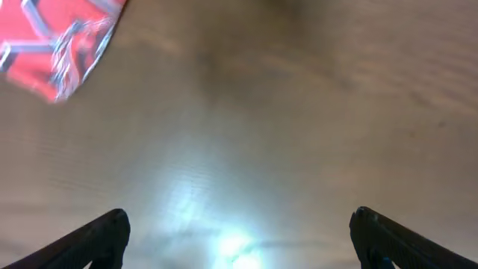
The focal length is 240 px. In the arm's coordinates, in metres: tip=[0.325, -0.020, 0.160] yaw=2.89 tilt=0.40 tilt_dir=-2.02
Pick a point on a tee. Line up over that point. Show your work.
Tee: at (52, 37)
Spot straight below the gripper: (227, 155)
Error right in the picture ≈ -0.164 m
Error up in the picture ≈ 0.113 m
Picture right, in the arm's axes = (cos(yaw), sin(yaw)) = (cos(2.89), sin(2.89)) = (-0.969, 0.249)
Picture up, in the arm's axes = (-sin(yaw), cos(yaw)) = (-0.249, -0.969)
Move = error right × picture right + error up × picture up = -0.164 × (-0.969, 0.249) + 0.113 × (-0.249, -0.969) = (0.131, -0.150) m
New position = tip + move = (0.325, -0.020) + (0.131, -0.150) = (0.456, -0.170) m
Length of the move = √(0.131² + (-0.150)²) = 0.199 m
Lined up to begin with (within 0.02 m)? 0.199 ≥ 0.02, so no
